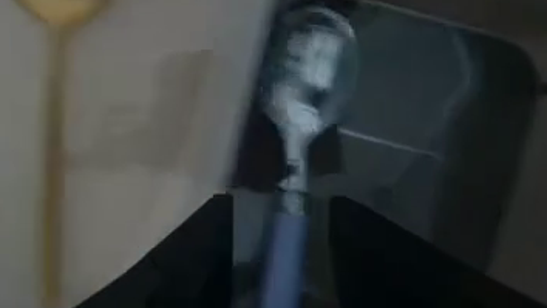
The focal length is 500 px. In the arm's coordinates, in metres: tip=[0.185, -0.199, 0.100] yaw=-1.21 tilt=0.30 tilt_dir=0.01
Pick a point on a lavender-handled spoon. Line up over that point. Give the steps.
Lavender-handled spoon: at (295, 123)
Going straight down, the gripper lands at: (237, 160)
Gap right in the image ≈ 0.022 m
Gap up in the image ≈ 0.018 m
Image right, in the arm's axes = (cos(yaw), sin(yaw)) = (cos(-1.21), sin(-1.21)) = (0.353, -0.936)
Image up, in the arm's axes = (-sin(yaw), cos(yaw)) = (0.936, 0.353)
Move = gap right · image right + gap up · image up = 0.022 · (0.353, -0.936) + 0.018 · (0.936, 0.353) = (0.025, -0.014) m
New position = tip + move = (0.185, -0.199) + (0.025, -0.014) = (0.210, -0.213) m
Length of the move = √(0.025² + (-0.014)²) = 0.029 m
Lined up before the move (within 0.02 m)? 0.029 ≥ 0.02, so no
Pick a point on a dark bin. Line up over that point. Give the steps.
Dark bin: at (485, 84)
Going straight down, the gripper lands at: (237, 160)
Gap right in the image ≈ 0.116 m
Gap up in the image ≈ 0.034 m
Image right, in the arm's axes = (cos(yaw), sin(yaw)) = (cos(-1.21), sin(-1.21)) = (0.353, -0.936)
Image up, in the arm's axes = (-sin(yaw), cos(yaw)) = (0.936, 0.353)
Move = gap right · image right + gap up · image up = 0.116 · (0.353, -0.936) + 0.034 · (0.936, 0.353) = (0.073, -0.097) m
New position = tip + move = (0.185, -0.199) + (0.073, -0.097) = (0.258, -0.296) m
Length of the move = √(0.073² + (-0.097)²) = 0.121 m
Lined up before the move (within 0.02 m)? 0.121 ≥ 0.02, so no
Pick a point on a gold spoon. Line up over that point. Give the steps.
Gold spoon: at (53, 36)
Going straight down, the gripper lands at: (237, 160)
Gap right in the image ≈ -0.079 m
Gap up in the image ≈ 0.054 m
Image right, in the arm's axes = (cos(yaw), sin(yaw)) = (cos(-1.21), sin(-1.21)) = (0.353, -0.936)
Image up, in the arm's axes = (-sin(yaw), cos(yaw)) = (0.936, 0.353)
Move = gap right · image right + gap up · image up = -0.079 · (0.353, -0.936) + 0.054 · (0.936, 0.353) = (0.023, 0.093) m
New position = tip + move = (0.185, -0.199) + (0.023, 0.093) = (0.208, -0.106) m
Length of the move = √(0.023² + 0.093²) = 0.096 m
Lined up before the move (within 0.02 m)? 0.096 ≥ 0.02, so no
